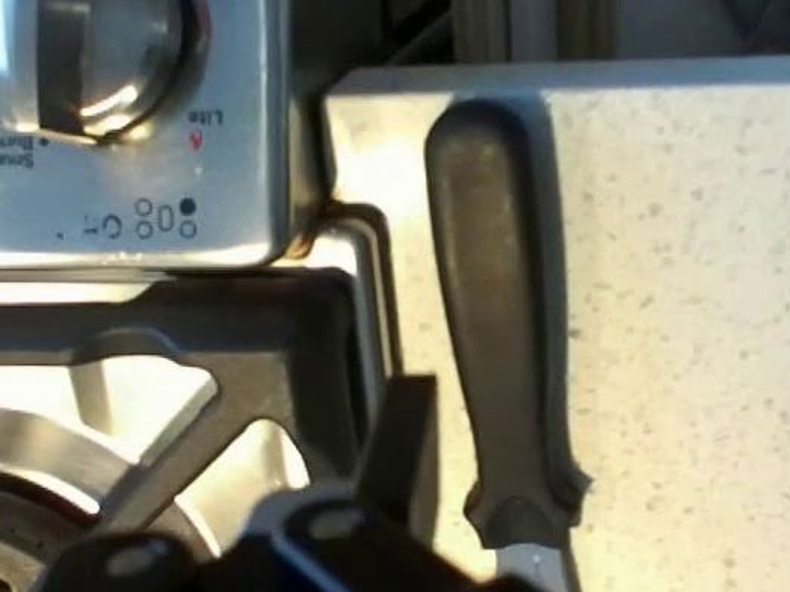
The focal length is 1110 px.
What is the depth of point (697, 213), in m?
0.297
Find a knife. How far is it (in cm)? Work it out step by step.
Position in the image: (523, 502)
Endpoints: (457, 363), (553, 352)
Span in the image = √((553 − 457)² + (363 − 352)²) = 97 px
Real span ≈ 2.7 cm
Depth = focal length × real span ÷ span in the image = 1110 × 2.7 ÷ 97 = 30.9 cm
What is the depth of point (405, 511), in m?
0.125
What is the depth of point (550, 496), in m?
0.322
